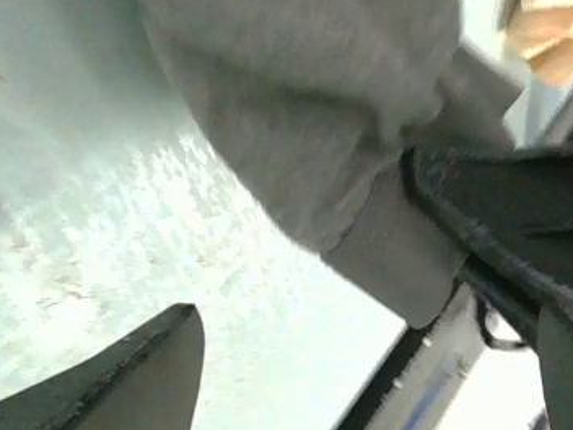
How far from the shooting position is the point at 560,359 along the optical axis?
127 mm

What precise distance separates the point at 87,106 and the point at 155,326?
0.167ft

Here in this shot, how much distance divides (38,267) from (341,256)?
6.9cm

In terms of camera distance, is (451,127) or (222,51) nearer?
(222,51)

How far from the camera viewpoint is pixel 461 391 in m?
0.518

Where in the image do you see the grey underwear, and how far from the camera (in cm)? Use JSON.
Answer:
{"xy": [303, 35], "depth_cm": 14.9}

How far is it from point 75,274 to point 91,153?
0.029m

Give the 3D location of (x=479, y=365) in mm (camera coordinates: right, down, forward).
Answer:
(153, 119, 536)

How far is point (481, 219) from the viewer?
0.593ft

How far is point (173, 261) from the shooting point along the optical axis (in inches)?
7.60

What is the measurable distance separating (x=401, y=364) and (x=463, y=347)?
0.327ft

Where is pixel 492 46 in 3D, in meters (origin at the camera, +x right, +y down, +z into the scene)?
(0.098, -0.080, 0.323)

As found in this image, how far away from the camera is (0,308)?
153mm

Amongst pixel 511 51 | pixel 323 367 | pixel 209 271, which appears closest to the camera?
pixel 209 271

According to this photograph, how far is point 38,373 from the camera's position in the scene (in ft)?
0.551

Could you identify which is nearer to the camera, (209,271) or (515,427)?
(209,271)

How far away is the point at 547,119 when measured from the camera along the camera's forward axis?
0.452m

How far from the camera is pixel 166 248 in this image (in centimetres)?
18.9
